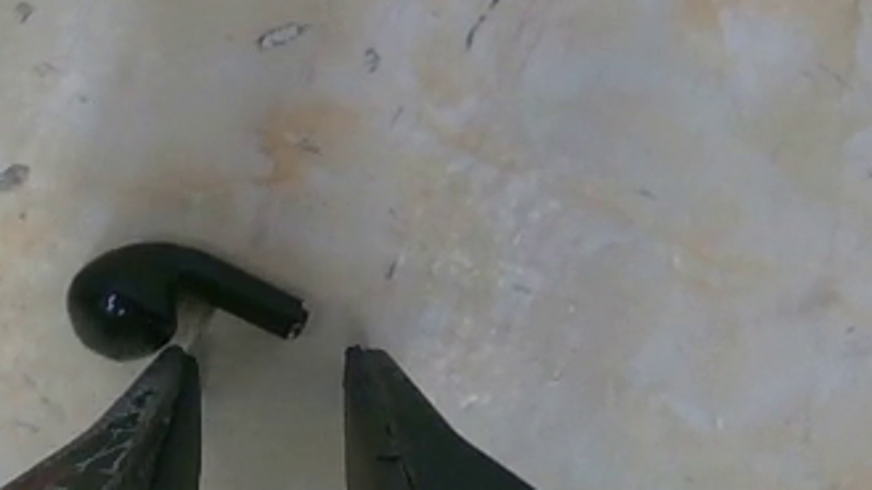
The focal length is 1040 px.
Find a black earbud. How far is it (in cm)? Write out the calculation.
Pixel: (125, 295)
Opposite edges: (70, 310), (267, 283)
Apparent size = √((267 − 70)² + (310 − 283)²) = 199 px
True size ≈ 2.8 cm
Depth = focal length × true size / apparent size = 1040 × 2.8 / 199 = 14.6 cm
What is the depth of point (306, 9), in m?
0.143
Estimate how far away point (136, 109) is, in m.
0.144
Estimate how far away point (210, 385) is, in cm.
15.2
